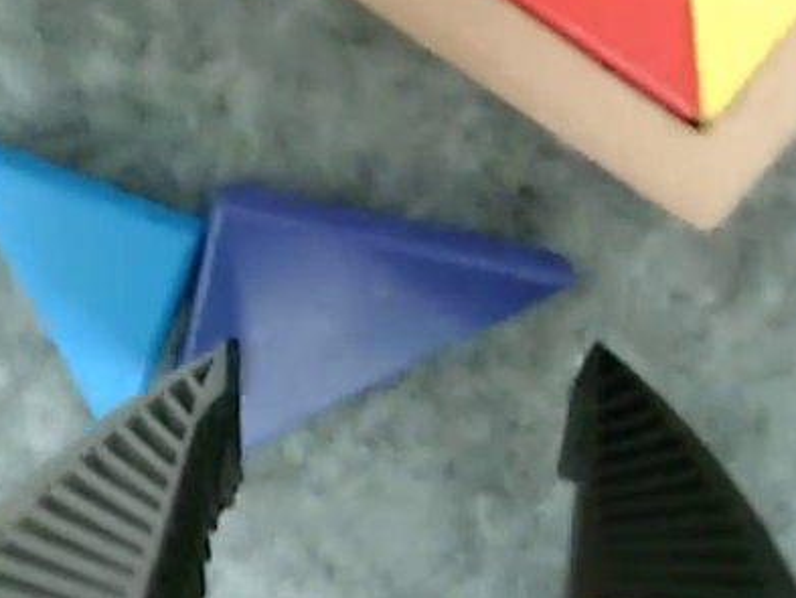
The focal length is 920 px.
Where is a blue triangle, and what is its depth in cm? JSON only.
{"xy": [102, 258], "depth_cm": 12.8}
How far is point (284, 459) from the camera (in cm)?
14.5
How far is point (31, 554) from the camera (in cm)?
8.5
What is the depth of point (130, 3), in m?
0.122
